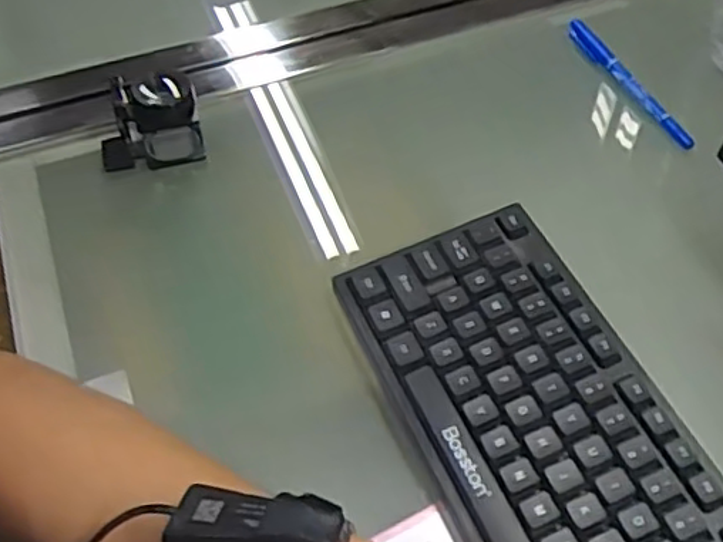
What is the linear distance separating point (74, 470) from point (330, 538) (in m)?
0.137

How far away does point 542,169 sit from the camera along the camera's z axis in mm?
691

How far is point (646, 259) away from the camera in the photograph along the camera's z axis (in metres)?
0.703

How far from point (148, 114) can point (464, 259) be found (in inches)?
8.81

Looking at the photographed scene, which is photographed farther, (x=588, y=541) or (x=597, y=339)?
(x=597, y=339)

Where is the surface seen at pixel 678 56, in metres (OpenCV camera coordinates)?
(0.253, -0.172, 0.658)

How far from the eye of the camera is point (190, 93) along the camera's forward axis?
531 millimetres

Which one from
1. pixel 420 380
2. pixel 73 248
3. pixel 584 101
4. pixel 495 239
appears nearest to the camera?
pixel 420 380

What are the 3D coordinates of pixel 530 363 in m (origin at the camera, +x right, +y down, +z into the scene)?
(0.089, 0.049, 0.435)

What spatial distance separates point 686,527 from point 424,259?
0.641ft

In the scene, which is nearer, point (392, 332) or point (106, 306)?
point (392, 332)

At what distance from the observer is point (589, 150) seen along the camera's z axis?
0.686 meters

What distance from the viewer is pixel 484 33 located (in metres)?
0.634

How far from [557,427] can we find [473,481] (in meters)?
0.052

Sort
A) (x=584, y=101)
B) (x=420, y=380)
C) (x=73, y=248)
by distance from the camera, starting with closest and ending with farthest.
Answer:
1. (x=420, y=380)
2. (x=73, y=248)
3. (x=584, y=101)

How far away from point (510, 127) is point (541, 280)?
0.241m

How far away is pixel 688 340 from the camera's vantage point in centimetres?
69.4

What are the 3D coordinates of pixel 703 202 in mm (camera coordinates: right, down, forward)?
(284, -57, 682)

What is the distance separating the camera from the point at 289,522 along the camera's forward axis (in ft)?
1.028

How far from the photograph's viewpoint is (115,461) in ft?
1.250

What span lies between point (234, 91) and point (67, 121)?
118mm

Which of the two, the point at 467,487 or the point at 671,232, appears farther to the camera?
the point at 671,232

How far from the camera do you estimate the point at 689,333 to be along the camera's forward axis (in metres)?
0.694
